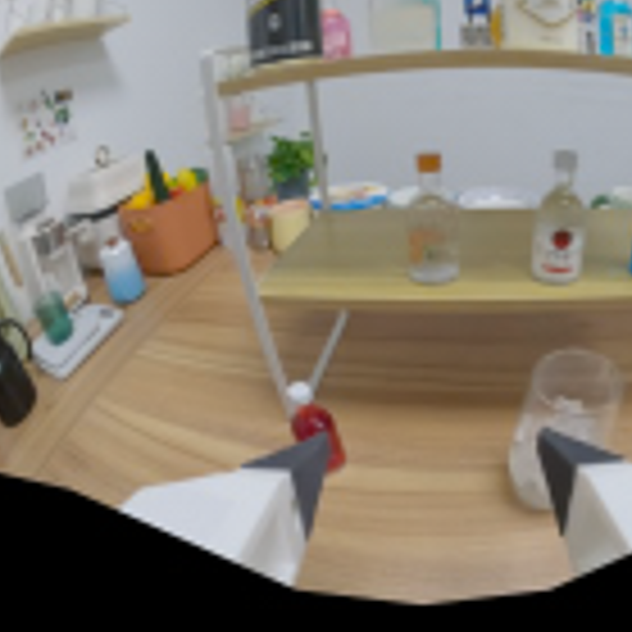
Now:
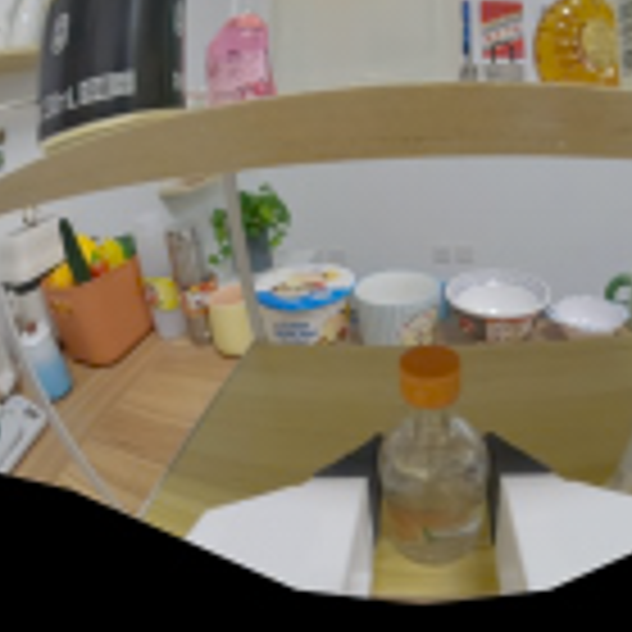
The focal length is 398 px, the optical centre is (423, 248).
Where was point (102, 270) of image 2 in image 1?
[180, 191]
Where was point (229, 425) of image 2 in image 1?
[312, 245]
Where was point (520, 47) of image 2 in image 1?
hidden
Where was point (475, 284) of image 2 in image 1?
[480, 198]
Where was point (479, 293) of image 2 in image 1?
[483, 203]
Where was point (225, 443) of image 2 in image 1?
[310, 252]
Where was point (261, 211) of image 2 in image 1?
[302, 154]
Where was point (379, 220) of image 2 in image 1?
[406, 165]
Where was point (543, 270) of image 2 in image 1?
hidden
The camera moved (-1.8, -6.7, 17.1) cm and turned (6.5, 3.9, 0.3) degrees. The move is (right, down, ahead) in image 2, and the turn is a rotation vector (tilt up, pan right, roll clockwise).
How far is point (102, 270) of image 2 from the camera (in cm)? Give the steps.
In image 1: (180, 191)
Lens distortion: too large to triangulate
Depth by eye ≈ 46.9 cm
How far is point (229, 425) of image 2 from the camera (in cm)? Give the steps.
In image 1: (312, 245)
Lens distortion: too large to triangulate
Depth by eye ≈ 20.5 cm
